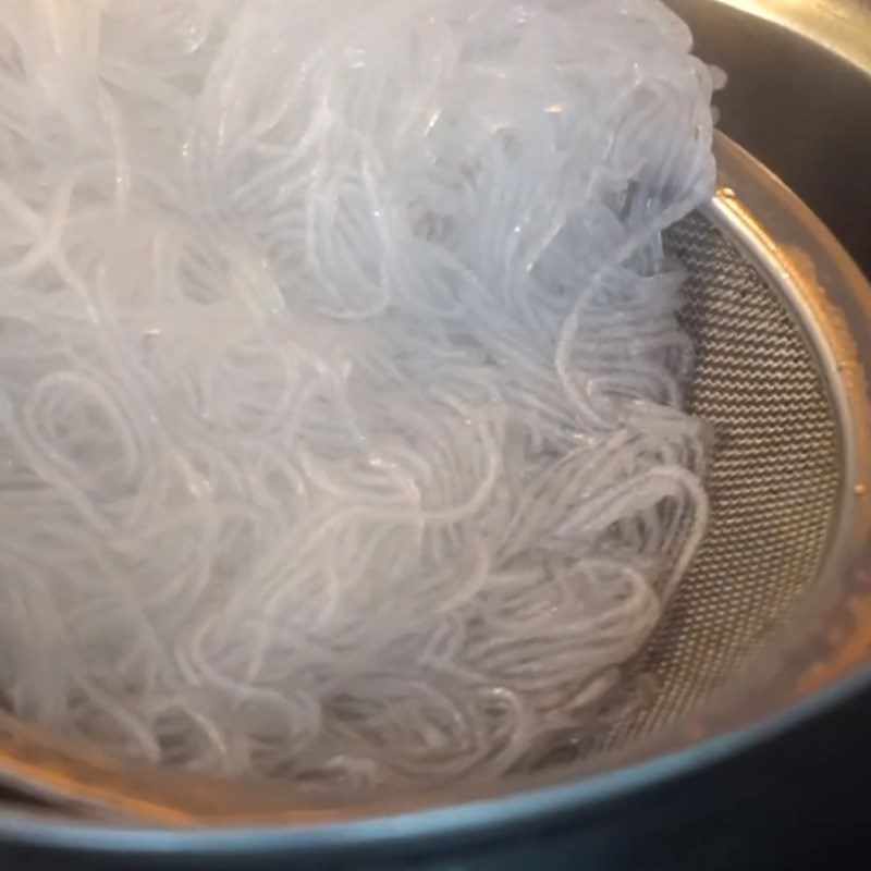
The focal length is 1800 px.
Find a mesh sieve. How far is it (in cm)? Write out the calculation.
Position in the image: (744, 475)
Edges: (718, 684), (739, 253)
Span in the image = √((739 − 718)² + (684 − 253)²) = 432 px
Real span ≈ 9.5 cm
Depth = focal length × real span / span in the image = 1800 × 9.5 / 432 = 39.6 cm
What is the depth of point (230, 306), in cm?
39.4
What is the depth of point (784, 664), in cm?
32.2
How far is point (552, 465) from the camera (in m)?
0.410
